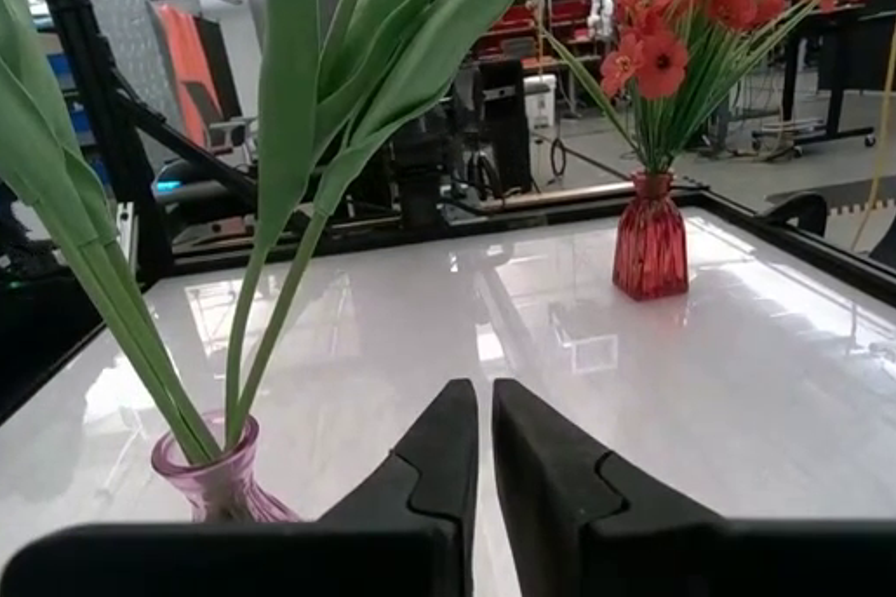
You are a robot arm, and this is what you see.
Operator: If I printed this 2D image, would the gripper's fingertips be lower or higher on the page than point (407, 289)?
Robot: lower
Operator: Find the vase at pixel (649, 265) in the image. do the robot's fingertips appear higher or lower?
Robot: lower
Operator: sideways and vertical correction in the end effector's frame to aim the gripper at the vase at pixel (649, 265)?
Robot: right 7.0 inches / down 3.1 inches
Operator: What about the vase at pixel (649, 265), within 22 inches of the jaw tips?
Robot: yes
